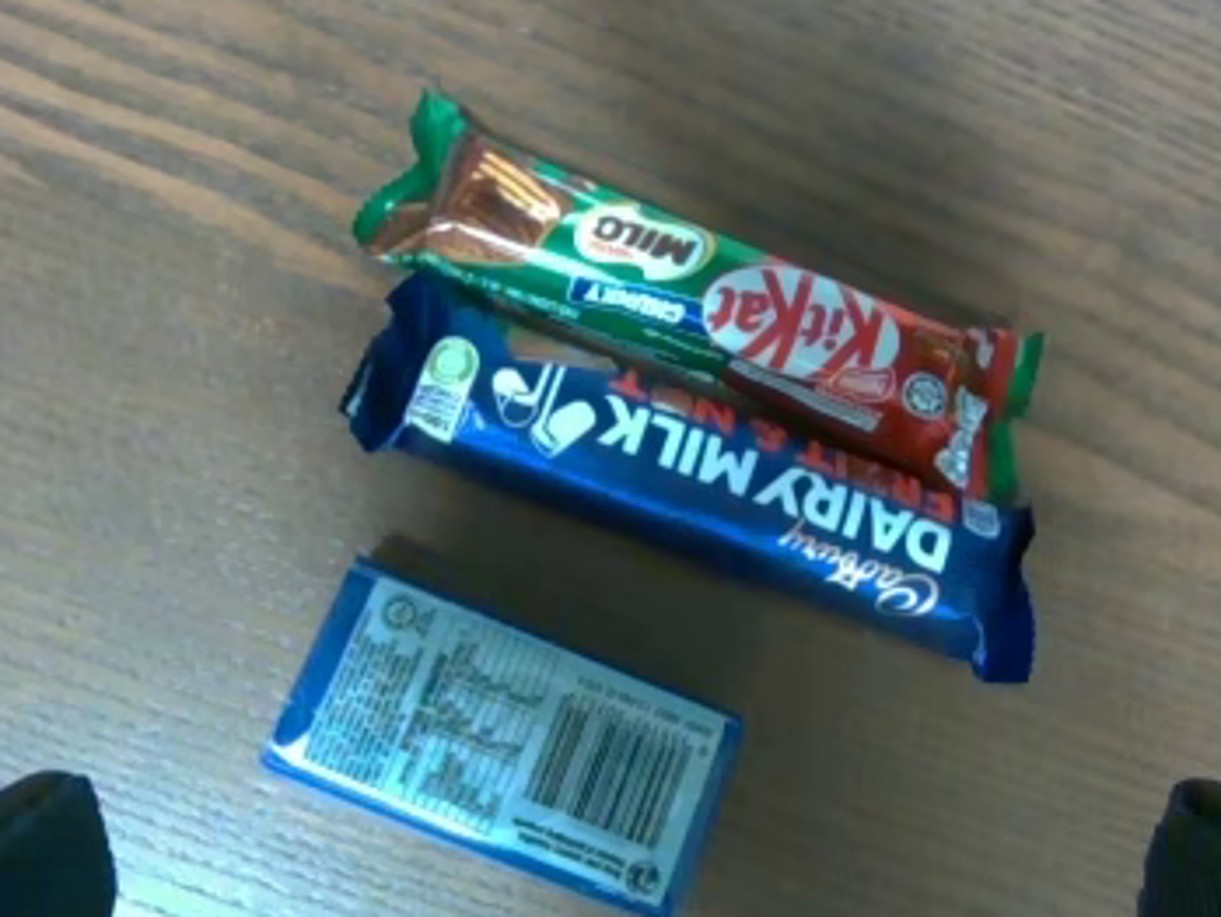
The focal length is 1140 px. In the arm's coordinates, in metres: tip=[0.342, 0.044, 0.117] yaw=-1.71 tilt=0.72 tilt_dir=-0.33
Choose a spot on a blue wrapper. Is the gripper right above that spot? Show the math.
Blue wrapper: at (589, 435)
Spot straight below the gripper: (503, 783)
Gap right in the image ≈ 0.014 m
Gap up in the image ≈ 0.064 m
Image right, in the arm's axes = (cos(yaw), sin(yaw)) = (cos(-1.71), sin(-1.71)) = (-0.139, -0.990)
Image up, in the arm's axes = (-sin(yaw), cos(yaw)) = (0.990, -0.139)
Move = gap right × image right + gap up × image up = 0.014 × (-0.139, -0.990) + 0.064 × (0.990, -0.139) = (0.061, -0.023) m
Target = tip + move = (0.342, 0.044) + (0.061, -0.023) = (0.403, 0.021) m
Length of the move = √(0.061² + (-0.023)²) = 0.065 m
Lined up (within 0.02 m)? 0.065 ≥ 0.02, so no
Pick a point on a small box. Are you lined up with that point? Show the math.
Small box: at (456, 722)
Spot straight below the gripper: (503, 783)
Gap right in the image ≈ -0.008 m
Gap up in the image ≈ 0.010 m
Image right, in the arm's axes = (cos(yaw), sin(yaw)) = (cos(-1.71), sin(-1.71)) = (-0.139, -0.990)
Image up, in the arm's axes = (-sin(yaw), cos(yaw)) = (0.990, -0.139)
Move = gap right × image right + gap up × image up = -0.008 × (-0.139, -0.990) + 0.010 × (0.990, -0.139) = (0.011, 0.007) m
Target = tip + move = (0.342, 0.044) + (0.011, 0.007) = (0.353, 0.051) m
Length of the move = √(0.011² + 0.007²) = 0.013 m
Lined up (within 0.02 m)? 0.013 < 0.02, so yes
